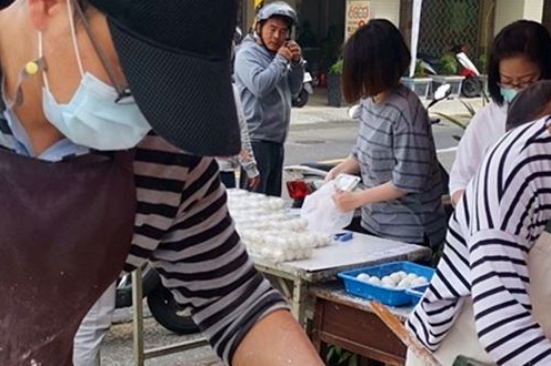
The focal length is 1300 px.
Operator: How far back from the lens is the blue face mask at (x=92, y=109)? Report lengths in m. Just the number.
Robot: 1.23
